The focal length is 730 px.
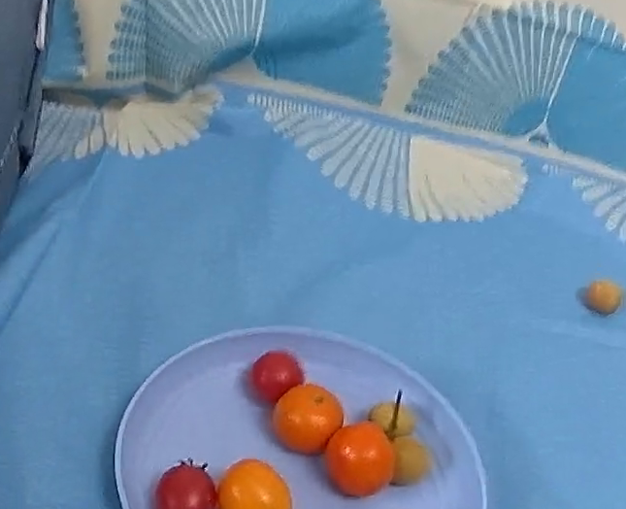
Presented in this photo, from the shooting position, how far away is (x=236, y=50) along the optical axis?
632 mm

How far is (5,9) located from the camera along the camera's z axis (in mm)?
535

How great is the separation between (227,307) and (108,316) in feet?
0.258

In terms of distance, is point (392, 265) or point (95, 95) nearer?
point (392, 265)

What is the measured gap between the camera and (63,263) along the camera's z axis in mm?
458

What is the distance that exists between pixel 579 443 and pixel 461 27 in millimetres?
392

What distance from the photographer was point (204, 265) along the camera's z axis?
49.3cm

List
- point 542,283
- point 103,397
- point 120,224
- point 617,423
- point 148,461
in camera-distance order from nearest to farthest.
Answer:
point 148,461, point 103,397, point 617,423, point 120,224, point 542,283

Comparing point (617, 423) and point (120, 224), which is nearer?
point (617, 423)

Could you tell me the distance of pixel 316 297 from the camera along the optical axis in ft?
1.612

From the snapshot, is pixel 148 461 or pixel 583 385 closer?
pixel 148 461

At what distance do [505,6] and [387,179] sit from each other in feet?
0.694

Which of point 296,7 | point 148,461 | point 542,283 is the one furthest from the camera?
point 296,7

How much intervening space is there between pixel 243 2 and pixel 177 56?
2.99 inches

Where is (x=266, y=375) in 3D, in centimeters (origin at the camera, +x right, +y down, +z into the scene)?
(-2.6, 6.7, 39.6)

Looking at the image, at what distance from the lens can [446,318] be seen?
1.645ft

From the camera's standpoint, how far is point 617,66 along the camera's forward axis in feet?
2.203

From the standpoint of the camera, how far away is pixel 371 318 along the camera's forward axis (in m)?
0.486

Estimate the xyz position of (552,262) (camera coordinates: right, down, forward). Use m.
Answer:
(0.198, 0.001, 0.578)

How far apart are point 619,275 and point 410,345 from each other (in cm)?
23.2

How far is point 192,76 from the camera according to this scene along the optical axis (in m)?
0.634

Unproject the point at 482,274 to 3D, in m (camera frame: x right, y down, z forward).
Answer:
(0.130, 0.012, 0.547)

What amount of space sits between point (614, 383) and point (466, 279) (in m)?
0.135
